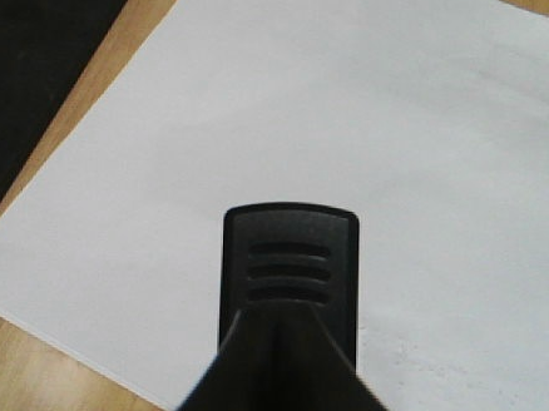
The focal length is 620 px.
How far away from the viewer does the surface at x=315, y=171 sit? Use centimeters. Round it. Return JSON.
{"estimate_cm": 26}
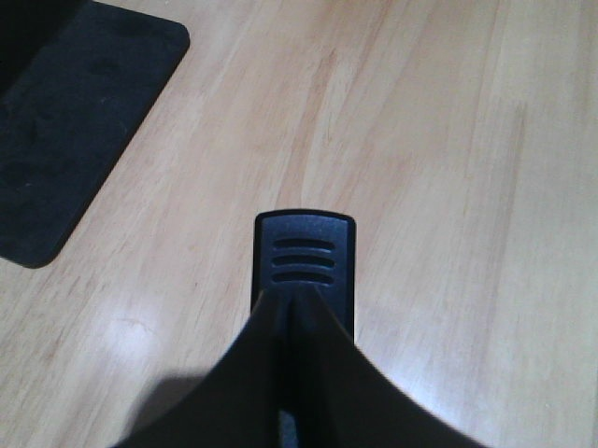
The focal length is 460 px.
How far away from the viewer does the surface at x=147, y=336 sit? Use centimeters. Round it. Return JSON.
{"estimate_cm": 23}
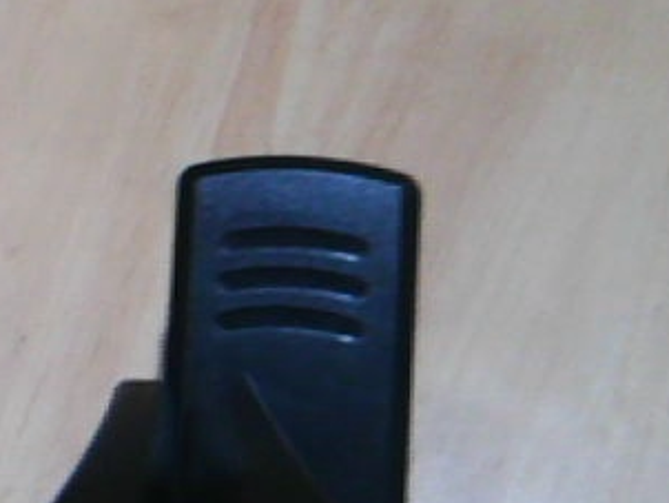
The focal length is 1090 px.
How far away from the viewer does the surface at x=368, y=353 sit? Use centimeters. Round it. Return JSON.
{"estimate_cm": 13}
